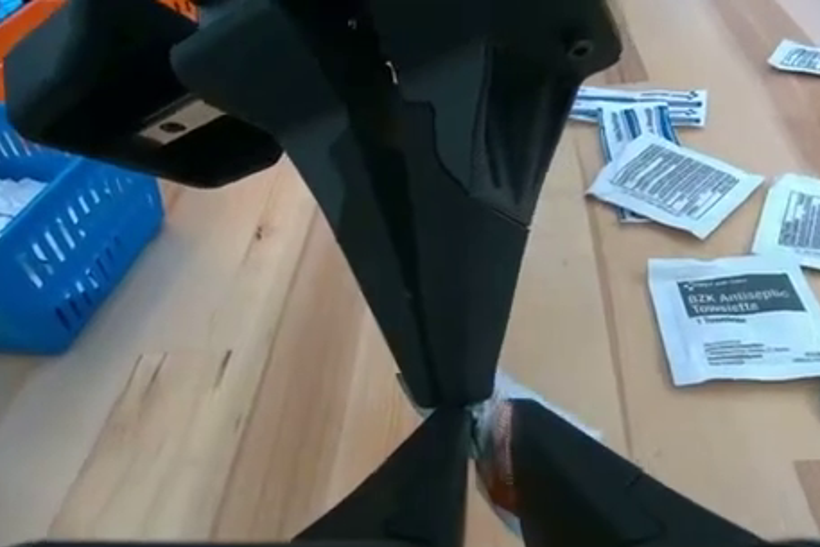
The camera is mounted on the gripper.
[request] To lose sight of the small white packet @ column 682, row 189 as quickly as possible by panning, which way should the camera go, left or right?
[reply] left
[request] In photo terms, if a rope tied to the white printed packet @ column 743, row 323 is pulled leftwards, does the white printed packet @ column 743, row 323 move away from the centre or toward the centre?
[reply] toward the centre
